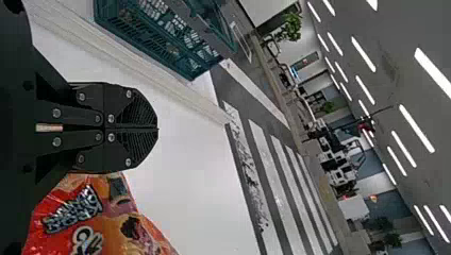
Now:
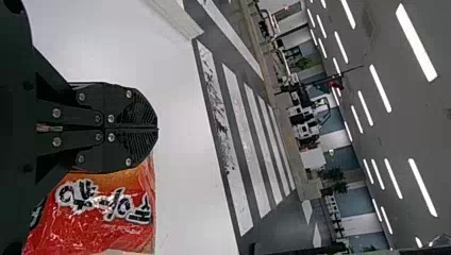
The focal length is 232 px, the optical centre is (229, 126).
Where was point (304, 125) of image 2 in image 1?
[338, 171]
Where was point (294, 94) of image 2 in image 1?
[322, 139]
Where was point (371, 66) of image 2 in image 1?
[401, 106]
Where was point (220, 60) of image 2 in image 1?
[246, 116]
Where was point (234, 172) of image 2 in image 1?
[268, 229]
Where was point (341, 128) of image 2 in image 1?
[381, 170]
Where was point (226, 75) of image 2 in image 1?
[252, 130]
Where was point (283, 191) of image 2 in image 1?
[324, 248]
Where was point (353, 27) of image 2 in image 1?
[374, 70]
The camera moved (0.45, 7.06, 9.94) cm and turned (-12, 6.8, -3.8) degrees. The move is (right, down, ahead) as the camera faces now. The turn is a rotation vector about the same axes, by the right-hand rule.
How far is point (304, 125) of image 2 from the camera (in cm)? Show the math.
Same point in image 1: (338, 171)
Lens distortion: small
Without the rotation = (338, 171) rotated by (12, -6.8, 3.8) degrees = (303, 127)
Parallax in y = 127 - 125 = 2 px, too small to triangulate
Depth: about 885.7 cm
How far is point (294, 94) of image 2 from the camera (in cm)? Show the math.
Same point in image 1: (322, 139)
Lens distortion: small
Without the rotation = (322, 139) rotated by (12, -6.8, 3.8) degrees = (292, 96)
Parallax in x = 292 - 294 = -2 px, too small to triangulate
Depth: about 895.6 cm
